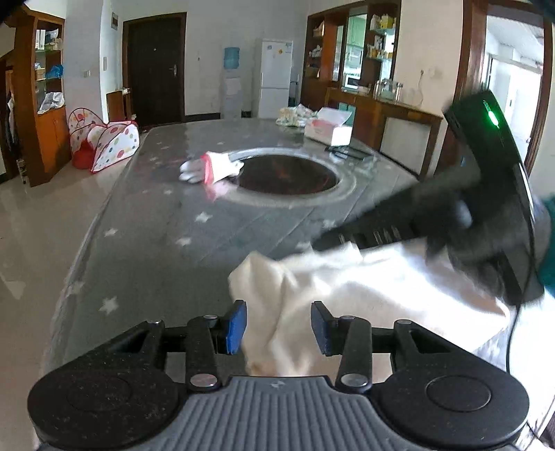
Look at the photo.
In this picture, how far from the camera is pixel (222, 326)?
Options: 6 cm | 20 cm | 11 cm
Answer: 11 cm
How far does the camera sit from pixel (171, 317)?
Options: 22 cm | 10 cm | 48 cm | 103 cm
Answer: 22 cm
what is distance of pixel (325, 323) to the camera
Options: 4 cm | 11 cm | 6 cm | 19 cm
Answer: 11 cm
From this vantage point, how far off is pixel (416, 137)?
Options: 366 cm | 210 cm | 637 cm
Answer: 210 cm
